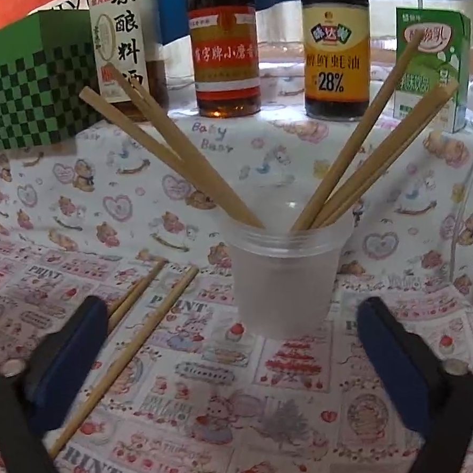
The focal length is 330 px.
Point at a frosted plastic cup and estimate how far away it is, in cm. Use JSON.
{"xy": [284, 275], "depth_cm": 20.2}
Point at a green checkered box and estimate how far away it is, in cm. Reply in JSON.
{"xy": [21, 81], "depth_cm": 24.9}
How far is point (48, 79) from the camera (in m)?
0.246
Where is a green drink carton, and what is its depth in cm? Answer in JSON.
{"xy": [440, 59], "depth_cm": 21.1}
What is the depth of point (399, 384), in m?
0.069
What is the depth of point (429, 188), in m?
0.246
